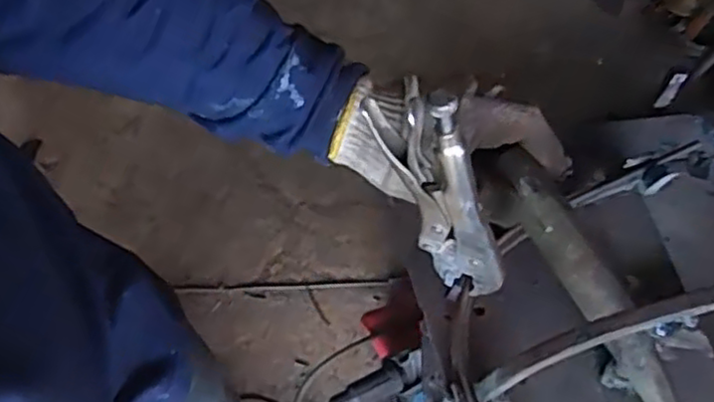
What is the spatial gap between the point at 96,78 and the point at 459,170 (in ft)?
0.690

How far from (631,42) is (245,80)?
1479mm

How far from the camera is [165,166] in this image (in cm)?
145.1

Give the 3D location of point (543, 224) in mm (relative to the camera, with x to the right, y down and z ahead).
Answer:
(116, 14, 428)

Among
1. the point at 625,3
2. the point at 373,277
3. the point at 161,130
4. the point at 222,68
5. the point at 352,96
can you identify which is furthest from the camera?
the point at 625,3

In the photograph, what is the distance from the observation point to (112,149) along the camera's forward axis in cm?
144.3

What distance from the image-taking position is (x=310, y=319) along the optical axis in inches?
50.92

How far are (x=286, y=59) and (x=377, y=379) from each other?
0.578m

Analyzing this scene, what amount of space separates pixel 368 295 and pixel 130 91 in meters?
0.963

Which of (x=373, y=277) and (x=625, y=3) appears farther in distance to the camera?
(x=625, y=3)

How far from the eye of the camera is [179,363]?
0.484m

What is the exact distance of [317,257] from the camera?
4.451ft

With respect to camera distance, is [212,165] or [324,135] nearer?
[324,135]

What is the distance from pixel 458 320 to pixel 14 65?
11.65 inches

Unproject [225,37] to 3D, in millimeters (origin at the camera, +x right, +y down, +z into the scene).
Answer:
(-74, -91, 385)

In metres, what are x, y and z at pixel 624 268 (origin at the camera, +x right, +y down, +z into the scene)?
(0.143, 0.036, 0.367)

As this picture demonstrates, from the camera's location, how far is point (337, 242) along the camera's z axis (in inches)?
53.65

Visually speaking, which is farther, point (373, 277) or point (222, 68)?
point (373, 277)

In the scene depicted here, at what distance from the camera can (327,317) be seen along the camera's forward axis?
130.0 centimetres

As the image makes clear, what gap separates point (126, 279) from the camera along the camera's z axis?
48.3cm

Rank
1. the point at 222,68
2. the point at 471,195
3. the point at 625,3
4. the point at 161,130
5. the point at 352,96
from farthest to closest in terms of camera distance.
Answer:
the point at 625,3 → the point at 161,130 → the point at 352,96 → the point at 222,68 → the point at 471,195

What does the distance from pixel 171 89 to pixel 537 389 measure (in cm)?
28.3

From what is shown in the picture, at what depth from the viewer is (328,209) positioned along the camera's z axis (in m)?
1.402
